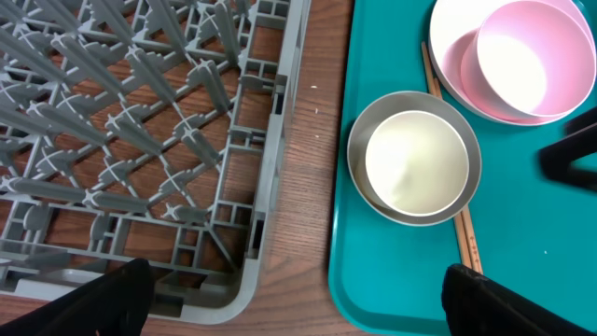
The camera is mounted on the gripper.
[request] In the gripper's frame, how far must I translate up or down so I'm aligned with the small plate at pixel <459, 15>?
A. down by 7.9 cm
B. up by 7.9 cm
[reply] B. up by 7.9 cm
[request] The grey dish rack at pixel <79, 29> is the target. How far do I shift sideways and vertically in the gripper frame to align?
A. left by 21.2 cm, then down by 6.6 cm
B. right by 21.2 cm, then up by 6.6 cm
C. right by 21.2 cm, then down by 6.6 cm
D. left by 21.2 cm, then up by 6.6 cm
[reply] D. left by 21.2 cm, then up by 6.6 cm
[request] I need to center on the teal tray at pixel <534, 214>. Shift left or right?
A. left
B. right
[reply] B. right
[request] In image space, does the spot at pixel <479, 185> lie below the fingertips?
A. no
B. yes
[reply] A. no
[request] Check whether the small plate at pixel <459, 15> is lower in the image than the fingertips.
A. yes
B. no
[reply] B. no
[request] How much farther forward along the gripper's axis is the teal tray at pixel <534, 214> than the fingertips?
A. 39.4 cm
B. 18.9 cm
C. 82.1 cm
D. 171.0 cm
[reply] B. 18.9 cm
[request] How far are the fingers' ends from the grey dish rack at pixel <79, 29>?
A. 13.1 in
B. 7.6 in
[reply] A. 13.1 in
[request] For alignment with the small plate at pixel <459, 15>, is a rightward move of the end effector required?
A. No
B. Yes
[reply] B. Yes
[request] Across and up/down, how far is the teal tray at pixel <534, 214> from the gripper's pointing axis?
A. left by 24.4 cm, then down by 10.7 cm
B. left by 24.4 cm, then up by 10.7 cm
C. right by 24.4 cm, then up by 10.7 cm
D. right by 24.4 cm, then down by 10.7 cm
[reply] D. right by 24.4 cm, then down by 10.7 cm
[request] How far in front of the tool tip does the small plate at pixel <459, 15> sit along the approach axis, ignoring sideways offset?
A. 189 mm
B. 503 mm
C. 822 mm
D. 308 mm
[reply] D. 308 mm
